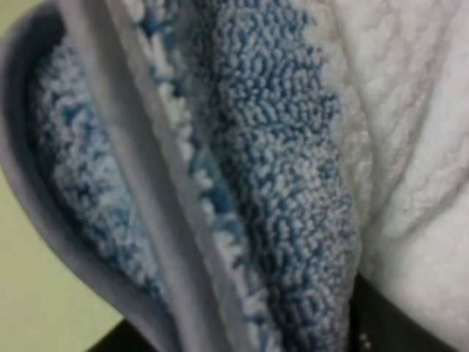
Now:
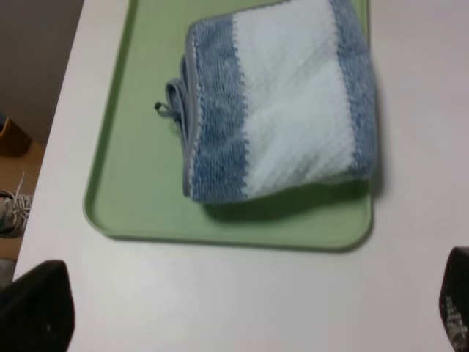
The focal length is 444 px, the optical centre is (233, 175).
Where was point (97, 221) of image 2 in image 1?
out of view
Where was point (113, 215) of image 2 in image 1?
out of view
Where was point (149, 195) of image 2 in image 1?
out of view
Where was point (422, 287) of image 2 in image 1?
out of view
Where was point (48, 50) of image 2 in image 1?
out of view
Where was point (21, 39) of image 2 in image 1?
out of view
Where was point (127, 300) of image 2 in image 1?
out of view
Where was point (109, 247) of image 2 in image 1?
out of view
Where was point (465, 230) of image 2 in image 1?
out of view
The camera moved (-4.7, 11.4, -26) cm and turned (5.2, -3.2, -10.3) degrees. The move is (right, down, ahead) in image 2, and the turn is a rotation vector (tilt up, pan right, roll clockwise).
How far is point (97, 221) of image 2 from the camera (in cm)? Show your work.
Match in image 1: out of view, so can't triangulate
Depth ≈ 44.5 cm
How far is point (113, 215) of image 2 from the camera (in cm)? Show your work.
Match in image 1: out of view, so can't triangulate
Depth ≈ 44.5 cm
